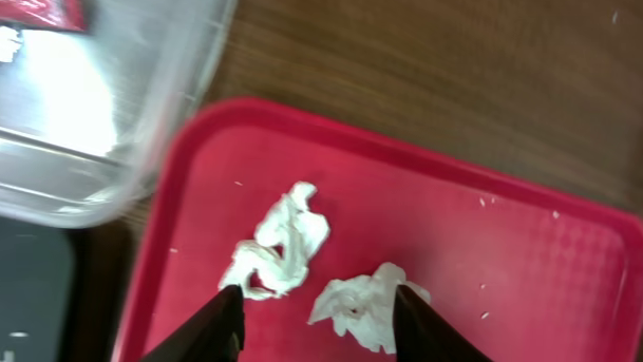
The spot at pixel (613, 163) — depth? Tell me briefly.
30.2cm from the camera.
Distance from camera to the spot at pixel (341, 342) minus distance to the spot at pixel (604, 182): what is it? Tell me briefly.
Just about -6.2cm.
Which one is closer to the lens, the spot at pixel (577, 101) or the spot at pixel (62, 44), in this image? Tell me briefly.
The spot at pixel (62, 44).
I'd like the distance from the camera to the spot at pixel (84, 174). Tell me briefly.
Depth: 19.1cm.
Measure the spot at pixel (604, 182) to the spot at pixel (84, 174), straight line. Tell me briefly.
Estimated: 39.9cm.
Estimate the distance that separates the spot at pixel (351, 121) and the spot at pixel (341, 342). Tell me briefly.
Best guess: 15.3cm.
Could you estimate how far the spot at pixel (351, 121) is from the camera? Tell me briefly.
23.5cm from the camera.
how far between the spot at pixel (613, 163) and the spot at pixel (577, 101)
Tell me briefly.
Roughly 6.9cm.
